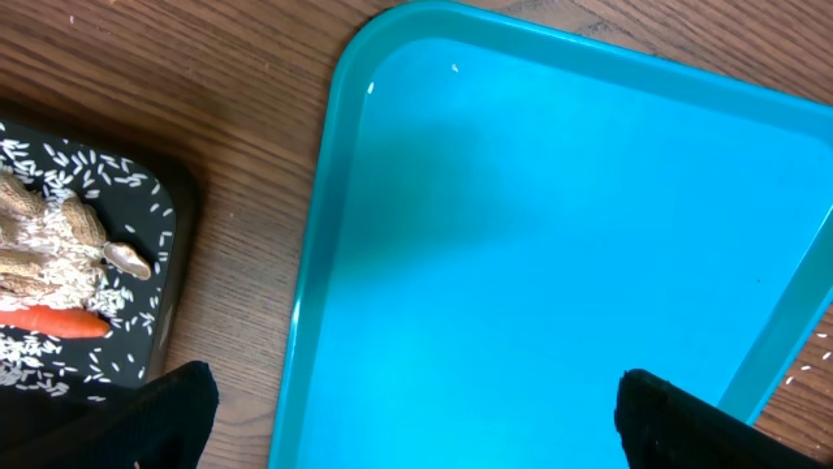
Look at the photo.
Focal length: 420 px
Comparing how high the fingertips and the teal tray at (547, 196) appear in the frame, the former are lower.
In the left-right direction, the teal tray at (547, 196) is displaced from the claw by 7.1 centimetres to the right.
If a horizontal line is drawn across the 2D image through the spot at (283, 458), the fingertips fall above it.
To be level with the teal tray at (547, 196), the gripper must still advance 14.7 centimetres.
